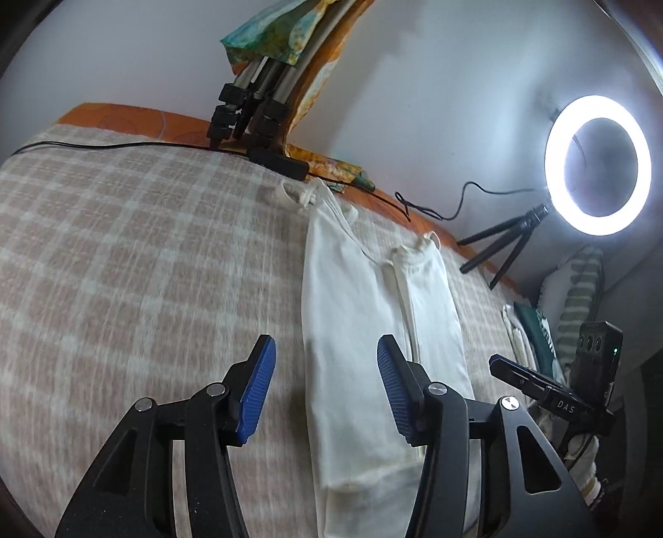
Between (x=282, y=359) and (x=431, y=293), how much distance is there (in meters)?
0.17

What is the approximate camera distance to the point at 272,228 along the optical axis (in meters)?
0.21

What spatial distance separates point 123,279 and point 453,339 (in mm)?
291

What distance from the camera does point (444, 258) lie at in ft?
1.20

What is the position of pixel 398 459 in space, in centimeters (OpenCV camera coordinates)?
(4.8, 12.3, 13.3)

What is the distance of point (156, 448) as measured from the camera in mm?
47

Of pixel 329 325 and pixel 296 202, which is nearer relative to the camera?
pixel 329 325

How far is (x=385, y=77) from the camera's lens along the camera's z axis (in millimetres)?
235

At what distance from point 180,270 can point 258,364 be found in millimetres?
93

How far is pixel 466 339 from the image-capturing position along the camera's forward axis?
275 millimetres

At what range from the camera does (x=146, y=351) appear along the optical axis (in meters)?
0.11

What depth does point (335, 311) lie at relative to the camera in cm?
17.7

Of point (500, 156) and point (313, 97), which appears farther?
point (500, 156)

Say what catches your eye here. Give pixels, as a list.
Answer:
- cable (104, 147)

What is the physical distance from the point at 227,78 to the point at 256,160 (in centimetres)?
12.1

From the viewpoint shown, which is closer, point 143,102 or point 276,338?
point 276,338

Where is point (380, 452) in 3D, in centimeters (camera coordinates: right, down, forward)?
(3.4, 11.3, 13.2)

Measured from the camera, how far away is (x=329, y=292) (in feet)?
0.60
